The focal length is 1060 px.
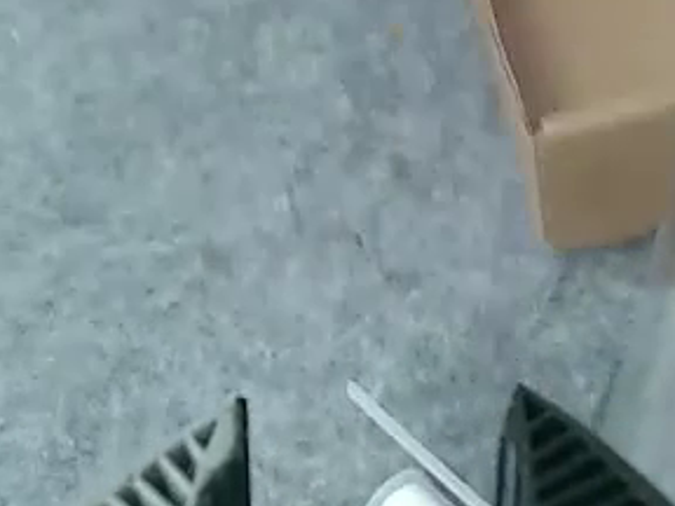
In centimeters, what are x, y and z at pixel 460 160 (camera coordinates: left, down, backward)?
(-3.5, -2.6, -30.1)

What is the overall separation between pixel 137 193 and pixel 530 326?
0.13 metres

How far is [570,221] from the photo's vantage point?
0.883ft

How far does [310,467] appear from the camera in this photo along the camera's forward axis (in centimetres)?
26.9

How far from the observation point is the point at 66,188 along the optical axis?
33.3cm

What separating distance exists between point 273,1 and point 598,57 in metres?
0.11

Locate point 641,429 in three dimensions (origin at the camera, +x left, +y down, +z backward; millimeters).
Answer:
(-67, 39, -230)

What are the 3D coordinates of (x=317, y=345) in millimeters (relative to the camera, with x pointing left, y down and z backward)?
(5, 25, -285)

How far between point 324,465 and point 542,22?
16.5 cm

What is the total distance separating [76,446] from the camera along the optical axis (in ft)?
0.95

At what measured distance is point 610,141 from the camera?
0.25 meters

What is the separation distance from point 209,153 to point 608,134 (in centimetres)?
13.0

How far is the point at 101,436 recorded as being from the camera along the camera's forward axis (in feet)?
0.95

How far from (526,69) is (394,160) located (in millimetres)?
61

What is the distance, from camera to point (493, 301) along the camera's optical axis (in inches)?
10.97

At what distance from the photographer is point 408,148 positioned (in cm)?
30.8

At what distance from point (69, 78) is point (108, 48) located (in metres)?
0.02

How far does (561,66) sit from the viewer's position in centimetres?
33.3
